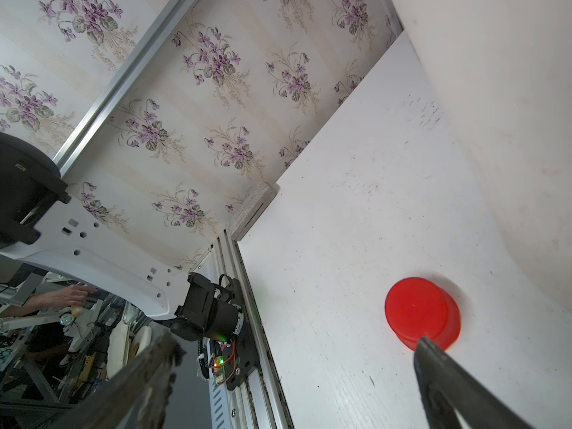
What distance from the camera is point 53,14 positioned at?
444 millimetres

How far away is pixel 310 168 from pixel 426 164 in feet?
0.893

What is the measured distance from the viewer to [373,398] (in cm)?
26.4

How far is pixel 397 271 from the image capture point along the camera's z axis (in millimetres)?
316

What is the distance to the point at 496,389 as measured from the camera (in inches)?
8.10

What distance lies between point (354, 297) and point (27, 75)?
69.4 centimetres

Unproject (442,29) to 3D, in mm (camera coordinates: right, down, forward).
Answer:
(56, -62, 84)

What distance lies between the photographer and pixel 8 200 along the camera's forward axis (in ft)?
0.780

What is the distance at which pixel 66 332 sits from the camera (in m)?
1.042

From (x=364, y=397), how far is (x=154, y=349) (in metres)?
0.271

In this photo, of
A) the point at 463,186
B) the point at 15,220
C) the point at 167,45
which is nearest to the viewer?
the point at 15,220

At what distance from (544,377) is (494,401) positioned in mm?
214

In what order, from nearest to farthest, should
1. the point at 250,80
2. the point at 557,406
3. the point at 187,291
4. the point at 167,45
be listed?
the point at 557,406 → the point at 187,291 → the point at 167,45 → the point at 250,80

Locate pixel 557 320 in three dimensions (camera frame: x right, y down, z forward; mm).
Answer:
(233, 85, 202)

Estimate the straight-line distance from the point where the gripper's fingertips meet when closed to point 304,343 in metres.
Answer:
0.292

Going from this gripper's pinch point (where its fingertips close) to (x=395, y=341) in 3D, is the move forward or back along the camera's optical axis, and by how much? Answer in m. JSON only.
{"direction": "forward", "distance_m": 0.181}

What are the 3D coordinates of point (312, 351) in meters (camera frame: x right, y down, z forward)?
(0.038, 0.181, 0.341)

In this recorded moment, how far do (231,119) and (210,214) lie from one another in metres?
0.256

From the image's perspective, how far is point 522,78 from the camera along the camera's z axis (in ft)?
0.239

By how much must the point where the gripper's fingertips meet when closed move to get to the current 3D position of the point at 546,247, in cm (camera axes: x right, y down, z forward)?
(15.9, -3.1, 5.1)

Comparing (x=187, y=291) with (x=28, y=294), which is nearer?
(x=187, y=291)

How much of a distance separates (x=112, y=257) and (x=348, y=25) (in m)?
0.708

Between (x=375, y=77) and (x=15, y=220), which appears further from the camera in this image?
(x=375, y=77)

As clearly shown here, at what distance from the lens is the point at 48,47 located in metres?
0.457

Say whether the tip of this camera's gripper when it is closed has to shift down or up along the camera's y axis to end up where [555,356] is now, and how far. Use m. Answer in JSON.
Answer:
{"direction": "down", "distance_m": 0.059}

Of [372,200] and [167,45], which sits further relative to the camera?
[167,45]

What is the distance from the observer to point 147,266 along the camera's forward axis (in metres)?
0.358
